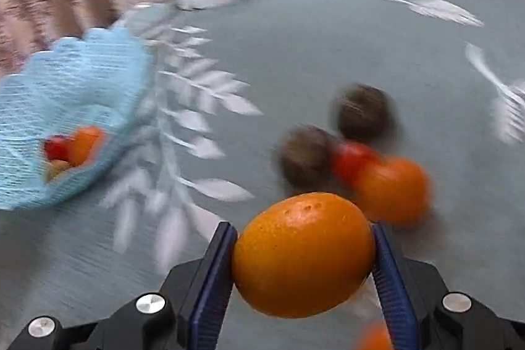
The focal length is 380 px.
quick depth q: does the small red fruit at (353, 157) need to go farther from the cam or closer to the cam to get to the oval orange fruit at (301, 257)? closer
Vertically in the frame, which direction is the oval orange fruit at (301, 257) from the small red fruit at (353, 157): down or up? down
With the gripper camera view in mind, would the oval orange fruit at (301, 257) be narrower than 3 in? yep
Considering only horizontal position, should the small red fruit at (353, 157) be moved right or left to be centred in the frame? left
